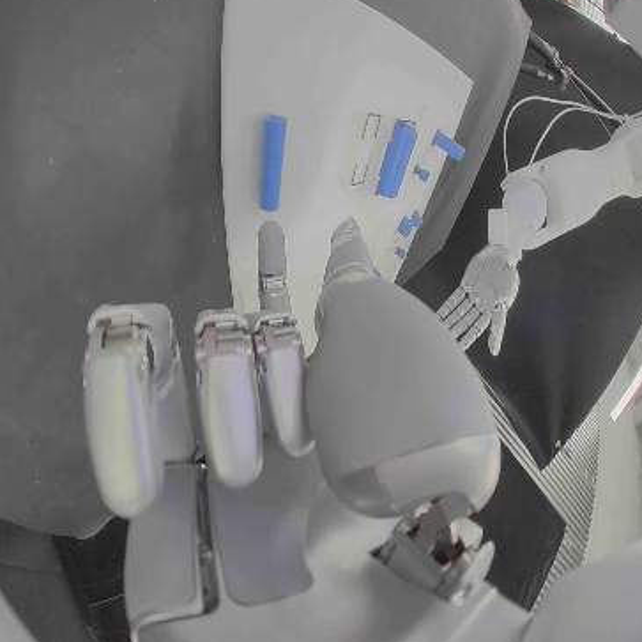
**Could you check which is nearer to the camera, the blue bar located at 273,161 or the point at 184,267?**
The blue bar located at 273,161.

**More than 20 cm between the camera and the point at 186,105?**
No.

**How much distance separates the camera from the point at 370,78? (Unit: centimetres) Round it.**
15 cm.

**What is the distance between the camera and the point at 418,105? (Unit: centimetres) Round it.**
21 cm.

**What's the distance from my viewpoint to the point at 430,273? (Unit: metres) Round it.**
1.01 m.

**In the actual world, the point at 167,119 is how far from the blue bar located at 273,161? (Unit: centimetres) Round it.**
6 cm.

